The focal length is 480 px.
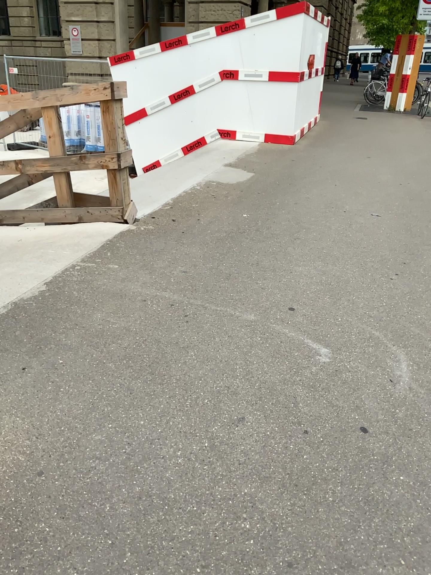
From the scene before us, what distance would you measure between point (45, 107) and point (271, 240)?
214 centimetres

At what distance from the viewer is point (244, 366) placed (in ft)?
7.57

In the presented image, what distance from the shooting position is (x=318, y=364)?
7.70ft

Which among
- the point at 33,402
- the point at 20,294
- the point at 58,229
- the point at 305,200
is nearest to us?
the point at 33,402

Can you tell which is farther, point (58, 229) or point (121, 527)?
point (58, 229)

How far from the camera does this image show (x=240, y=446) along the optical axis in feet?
6.01

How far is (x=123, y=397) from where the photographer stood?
6.77 feet

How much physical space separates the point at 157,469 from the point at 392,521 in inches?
32.2

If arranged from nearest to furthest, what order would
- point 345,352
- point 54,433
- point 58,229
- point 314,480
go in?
point 314,480 → point 54,433 → point 345,352 → point 58,229

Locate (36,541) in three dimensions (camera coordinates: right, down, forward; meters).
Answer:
(-0.55, 0.78, 1.45)

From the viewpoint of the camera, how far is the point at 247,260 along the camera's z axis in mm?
3461

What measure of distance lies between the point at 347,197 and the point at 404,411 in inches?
130

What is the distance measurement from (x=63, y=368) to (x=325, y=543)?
4.45 feet

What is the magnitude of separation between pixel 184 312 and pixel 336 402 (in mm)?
1036

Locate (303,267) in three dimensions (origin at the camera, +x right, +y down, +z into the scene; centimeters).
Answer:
(62, -13, 340)

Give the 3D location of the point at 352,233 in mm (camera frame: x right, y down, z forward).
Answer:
(1165, -447, 4074)

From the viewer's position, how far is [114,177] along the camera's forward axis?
4023 millimetres

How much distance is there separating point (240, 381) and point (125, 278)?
126 centimetres

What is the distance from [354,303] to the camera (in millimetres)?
2939

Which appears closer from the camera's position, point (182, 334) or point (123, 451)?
point (123, 451)

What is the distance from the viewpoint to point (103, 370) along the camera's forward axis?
2.23 meters

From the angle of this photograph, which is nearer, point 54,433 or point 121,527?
point 121,527

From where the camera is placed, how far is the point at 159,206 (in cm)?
449
